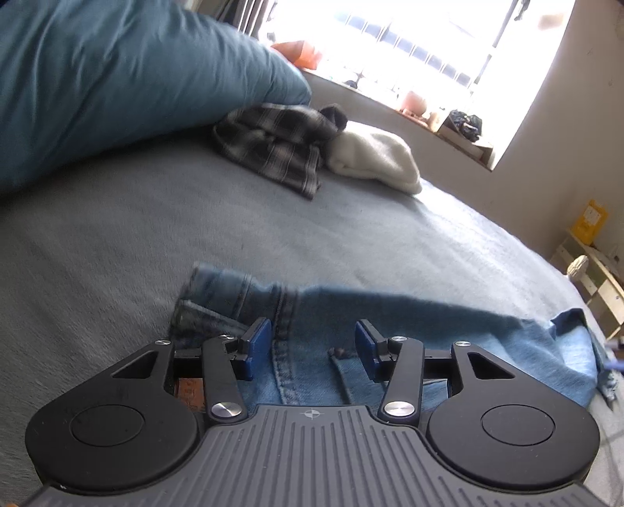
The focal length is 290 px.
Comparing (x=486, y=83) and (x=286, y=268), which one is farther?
(x=486, y=83)

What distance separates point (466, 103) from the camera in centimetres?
171.6

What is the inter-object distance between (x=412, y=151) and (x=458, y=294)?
48.46 inches

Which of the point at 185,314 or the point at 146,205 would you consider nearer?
the point at 185,314

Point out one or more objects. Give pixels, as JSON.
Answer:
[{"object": "jeans", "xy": [390, 332]}]

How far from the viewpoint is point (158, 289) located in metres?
0.175

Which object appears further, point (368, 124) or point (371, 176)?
point (368, 124)

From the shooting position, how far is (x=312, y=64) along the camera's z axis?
1.304 m

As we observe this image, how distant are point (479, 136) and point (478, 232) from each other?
1.267 m

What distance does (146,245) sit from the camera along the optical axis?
19.8 cm

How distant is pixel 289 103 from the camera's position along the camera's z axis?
1.855 ft

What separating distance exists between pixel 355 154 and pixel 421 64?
5.766 feet

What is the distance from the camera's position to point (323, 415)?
0.060 metres

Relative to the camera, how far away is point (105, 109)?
0.188 metres

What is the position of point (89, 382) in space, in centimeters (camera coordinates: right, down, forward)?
(-6.3, 3.5, 5.8)

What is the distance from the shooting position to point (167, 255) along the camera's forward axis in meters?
0.202

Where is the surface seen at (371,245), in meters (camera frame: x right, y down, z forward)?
(0.071, -0.012, 0.353)

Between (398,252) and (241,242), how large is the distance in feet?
0.686
